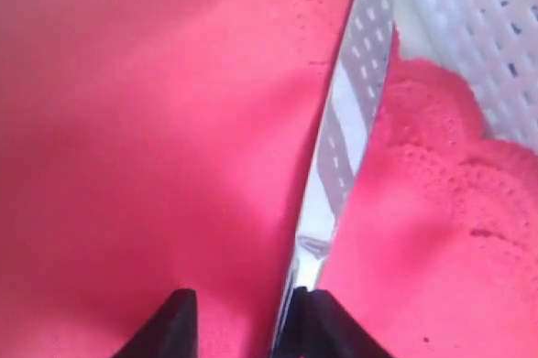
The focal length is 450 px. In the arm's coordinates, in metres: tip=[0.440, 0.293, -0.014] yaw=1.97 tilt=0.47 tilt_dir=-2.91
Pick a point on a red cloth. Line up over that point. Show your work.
Red cloth: pixel (137, 129)
Where the gripper would land: (244, 313)
Error right in the image ≈ -0.032 m
Error up in the image ≈ 0.051 m
Image right, in the arm's axes = (cos(yaw), sin(yaw)) = (cos(1.97), sin(1.97)) = (-0.389, 0.921)
Image up, in the arm's axes = (-sin(yaw), cos(yaw)) = (-0.921, -0.389)
Move = error right × image right + error up × image up = -0.032 × (-0.389, 0.921) + 0.051 × (-0.921, -0.389) = (-0.035, -0.049) m
Goal = tip + move = (0.440, 0.293) + (-0.035, -0.049) = (0.405, 0.244) m
Distance to move = √((-0.035)² + (-0.049)²) = 0.060 m
Lined up already (within 0.02 m)? 0.060 ≥ 0.02, so no
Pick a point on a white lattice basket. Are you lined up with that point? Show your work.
White lattice basket: pixel (486, 37)
Where the gripper would land: (244, 313)
Error right in the image ≈ 0.069 m
Error up in the image ≈ 0.081 m
Image right, in the arm's axes = (cos(yaw), sin(yaw)) = (cos(1.97), sin(1.97)) = (-0.389, 0.921)
Image up, in the arm's axes = (-sin(yaw), cos(yaw)) = (-0.921, -0.389)
Move = error right × image right + error up × image up = 0.069 × (-0.389, 0.921) + 0.081 × (-0.921, -0.389) = (-0.101, 0.032) m
Goal = tip + move = (0.440, 0.293) + (-0.101, 0.032) = (0.339, 0.325) m
Distance to move = √((-0.101)² + 0.032²) = 0.106 m
Lined up (within 0.02 m)? 0.106 ≥ 0.02, so no
